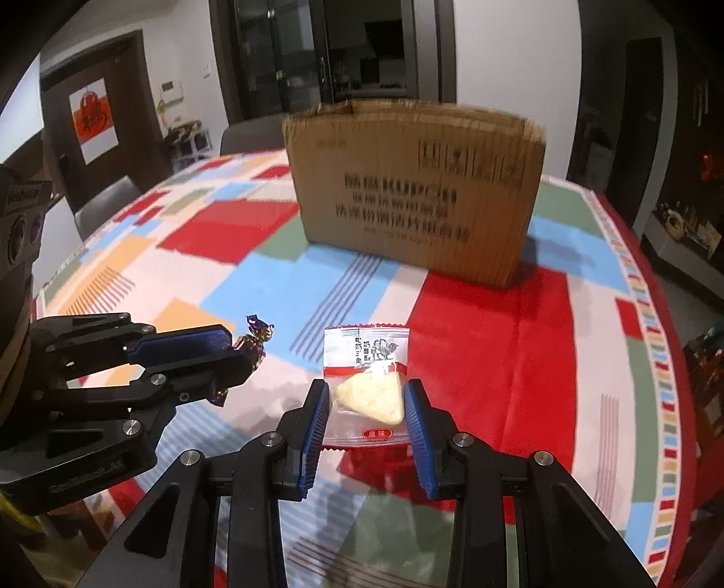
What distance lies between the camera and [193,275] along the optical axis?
0.313 meters

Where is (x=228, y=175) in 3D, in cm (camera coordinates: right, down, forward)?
(-37.1, -36.7, 62.4)

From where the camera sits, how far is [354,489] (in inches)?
5.79

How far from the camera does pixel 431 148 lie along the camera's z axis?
181 mm

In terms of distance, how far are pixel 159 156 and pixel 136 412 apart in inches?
99.39

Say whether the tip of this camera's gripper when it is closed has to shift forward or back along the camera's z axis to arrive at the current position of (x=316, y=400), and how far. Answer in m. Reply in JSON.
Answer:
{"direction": "back", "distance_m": 0.026}

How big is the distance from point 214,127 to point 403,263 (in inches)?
88.22

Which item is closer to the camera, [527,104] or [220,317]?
[220,317]

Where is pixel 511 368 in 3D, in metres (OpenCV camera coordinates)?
(0.113, 0.045, 0.194)

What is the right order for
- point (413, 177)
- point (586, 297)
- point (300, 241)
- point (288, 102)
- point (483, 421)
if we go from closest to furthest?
point (483, 421), point (413, 177), point (586, 297), point (300, 241), point (288, 102)

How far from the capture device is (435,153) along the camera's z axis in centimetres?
18.2

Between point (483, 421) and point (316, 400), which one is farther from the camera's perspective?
point (483, 421)

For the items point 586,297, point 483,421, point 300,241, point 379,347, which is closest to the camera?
point 379,347

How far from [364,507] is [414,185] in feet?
0.779

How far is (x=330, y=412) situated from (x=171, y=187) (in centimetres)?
95.6

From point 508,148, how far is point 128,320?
0.266m

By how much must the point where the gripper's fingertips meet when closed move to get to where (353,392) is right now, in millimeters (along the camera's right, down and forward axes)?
(-7, -1, -9)

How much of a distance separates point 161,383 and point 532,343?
0.253 m

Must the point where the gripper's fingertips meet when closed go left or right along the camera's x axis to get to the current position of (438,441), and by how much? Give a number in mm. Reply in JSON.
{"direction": "right", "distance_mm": 21}

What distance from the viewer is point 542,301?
0.778ft

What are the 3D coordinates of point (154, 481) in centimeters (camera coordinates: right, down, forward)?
(-16.6, 13.4, 14.1)

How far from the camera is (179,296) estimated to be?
28.6 centimetres

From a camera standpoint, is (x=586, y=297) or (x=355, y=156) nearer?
(x=355, y=156)

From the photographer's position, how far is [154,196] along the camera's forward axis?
671mm

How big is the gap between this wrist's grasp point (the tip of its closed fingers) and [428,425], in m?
0.048

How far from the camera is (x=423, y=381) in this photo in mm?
196

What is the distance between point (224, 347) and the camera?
139 millimetres
